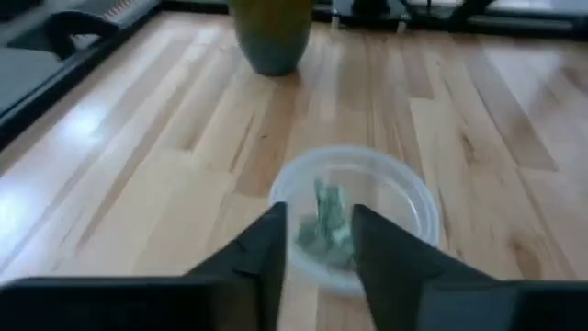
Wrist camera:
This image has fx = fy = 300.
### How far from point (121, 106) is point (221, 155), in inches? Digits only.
7.0

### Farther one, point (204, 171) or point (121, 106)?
point (121, 106)

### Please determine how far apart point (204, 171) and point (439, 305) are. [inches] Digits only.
11.4

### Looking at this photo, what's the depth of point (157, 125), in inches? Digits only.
14.4

